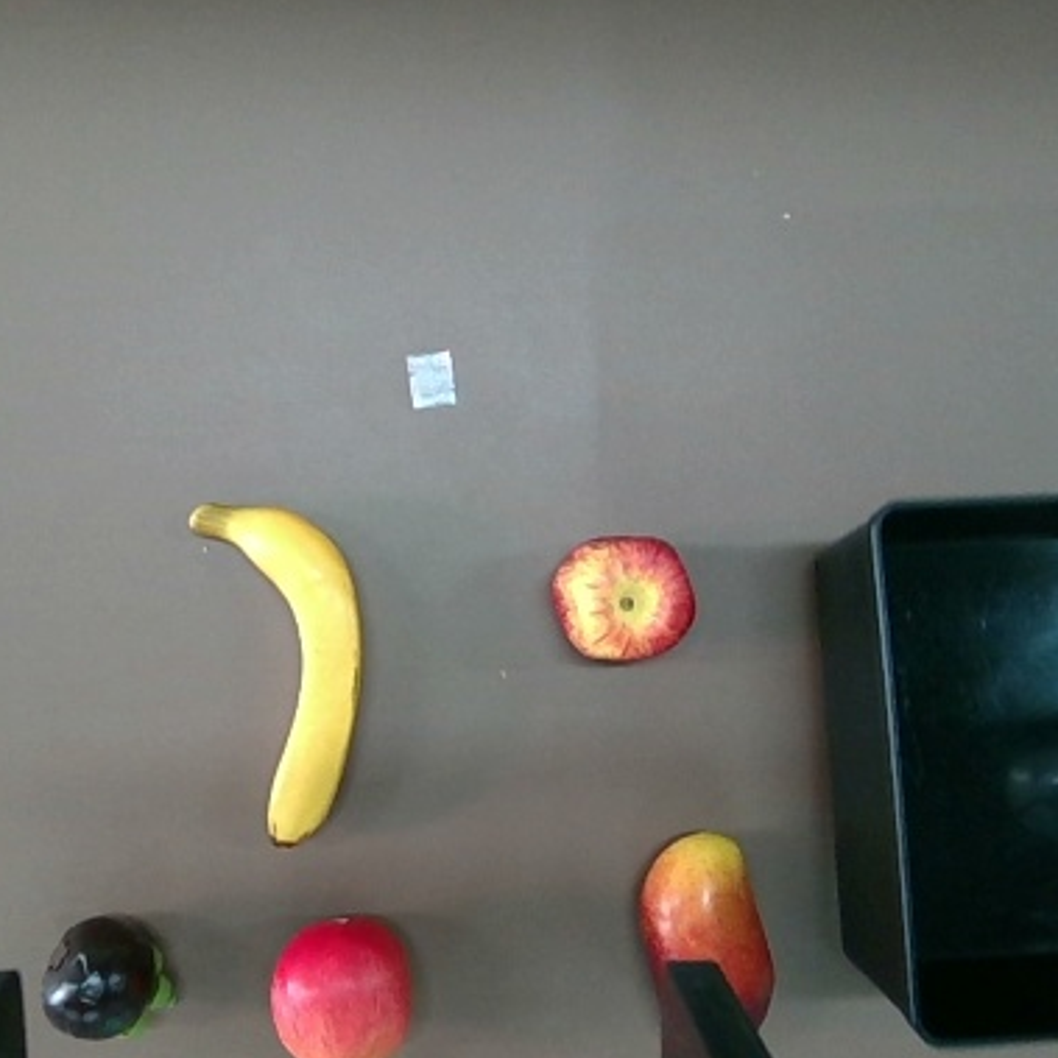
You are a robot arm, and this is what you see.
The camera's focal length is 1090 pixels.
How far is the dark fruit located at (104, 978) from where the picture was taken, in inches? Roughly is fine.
Close to 22 inches.
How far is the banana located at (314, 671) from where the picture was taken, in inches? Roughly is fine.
Close to 23 inches.
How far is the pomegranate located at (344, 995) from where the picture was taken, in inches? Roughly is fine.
Close to 22 inches.
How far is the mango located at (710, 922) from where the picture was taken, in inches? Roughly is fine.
Close to 22 inches.
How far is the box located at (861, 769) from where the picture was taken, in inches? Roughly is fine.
Close to 22 inches.
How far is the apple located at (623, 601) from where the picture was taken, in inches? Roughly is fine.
Close to 22 inches.
